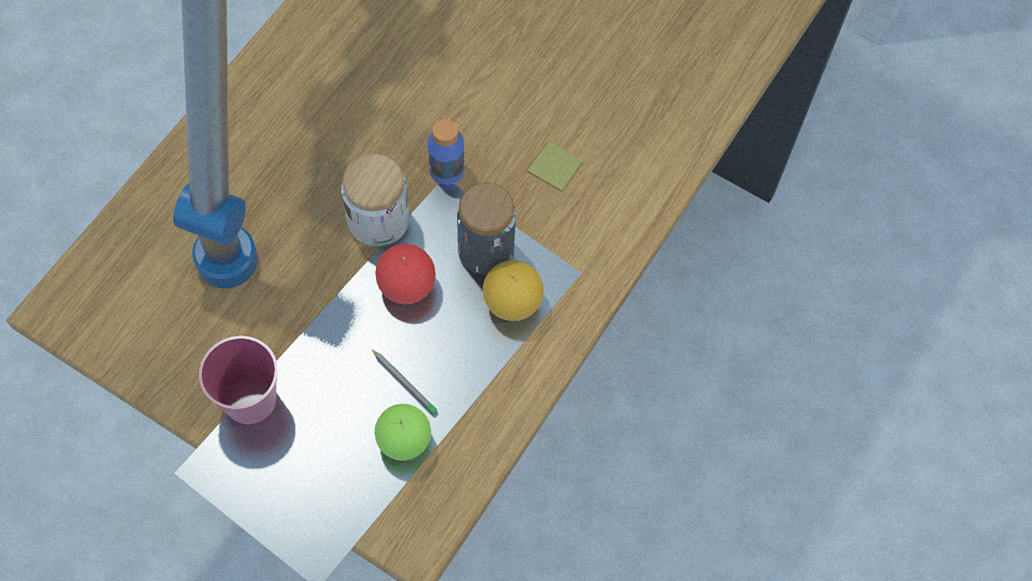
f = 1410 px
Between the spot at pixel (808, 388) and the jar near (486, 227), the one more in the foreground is the jar near (486, 227).
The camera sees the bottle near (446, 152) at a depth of 169 cm.
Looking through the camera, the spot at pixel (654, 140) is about 179 cm away.
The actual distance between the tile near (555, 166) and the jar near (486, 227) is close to 20 cm.
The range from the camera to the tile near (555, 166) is 177 cm.
